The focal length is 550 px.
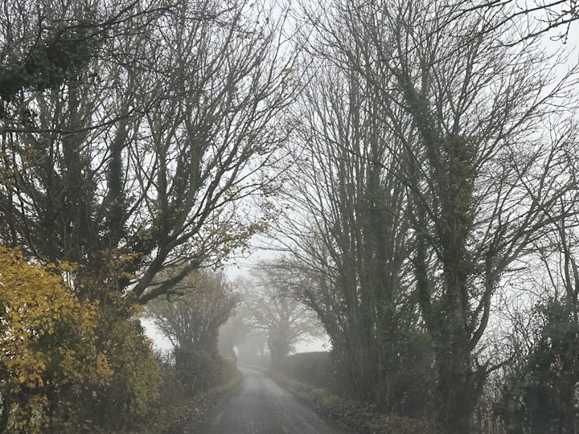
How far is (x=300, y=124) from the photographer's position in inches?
705

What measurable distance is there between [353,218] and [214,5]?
28.9 ft

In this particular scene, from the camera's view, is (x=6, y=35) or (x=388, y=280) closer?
(x=6, y=35)

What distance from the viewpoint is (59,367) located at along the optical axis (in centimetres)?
723

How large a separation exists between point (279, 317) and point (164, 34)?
47.5 metres

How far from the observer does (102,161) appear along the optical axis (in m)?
11.4

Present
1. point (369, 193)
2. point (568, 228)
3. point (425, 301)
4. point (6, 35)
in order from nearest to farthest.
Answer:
point (6, 35) → point (568, 228) → point (425, 301) → point (369, 193)

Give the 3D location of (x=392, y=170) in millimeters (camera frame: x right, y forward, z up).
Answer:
(2703, 14526, 1218)

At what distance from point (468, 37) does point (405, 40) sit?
5198mm

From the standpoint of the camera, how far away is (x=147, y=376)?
12544 mm

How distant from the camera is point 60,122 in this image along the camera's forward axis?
999 centimetres

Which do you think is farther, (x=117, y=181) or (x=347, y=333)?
(x=347, y=333)

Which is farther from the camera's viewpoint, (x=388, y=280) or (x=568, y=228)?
(x=388, y=280)

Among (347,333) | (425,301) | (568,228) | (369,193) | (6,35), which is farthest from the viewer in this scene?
(347,333)

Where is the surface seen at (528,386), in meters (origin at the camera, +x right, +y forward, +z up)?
(3.66, 8.67, -2.60)

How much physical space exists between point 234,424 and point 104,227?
20.3 feet

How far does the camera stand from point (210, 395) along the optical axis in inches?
950

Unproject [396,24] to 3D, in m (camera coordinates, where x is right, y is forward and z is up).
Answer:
(2.50, 12.82, 4.49)

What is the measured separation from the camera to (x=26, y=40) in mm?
7911

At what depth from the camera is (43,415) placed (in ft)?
21.1

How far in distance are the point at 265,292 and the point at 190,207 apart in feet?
145

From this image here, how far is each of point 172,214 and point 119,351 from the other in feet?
13.0

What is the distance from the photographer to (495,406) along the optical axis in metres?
9.58
